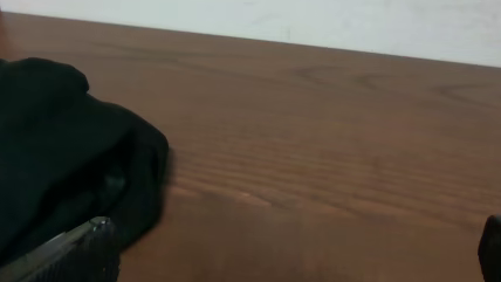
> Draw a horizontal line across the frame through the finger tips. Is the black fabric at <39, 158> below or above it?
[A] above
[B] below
[A]
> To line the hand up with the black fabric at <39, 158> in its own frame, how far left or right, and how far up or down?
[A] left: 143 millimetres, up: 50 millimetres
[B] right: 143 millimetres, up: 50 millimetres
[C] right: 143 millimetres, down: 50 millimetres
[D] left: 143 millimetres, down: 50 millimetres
[D]
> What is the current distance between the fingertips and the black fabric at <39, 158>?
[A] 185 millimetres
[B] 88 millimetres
[A]
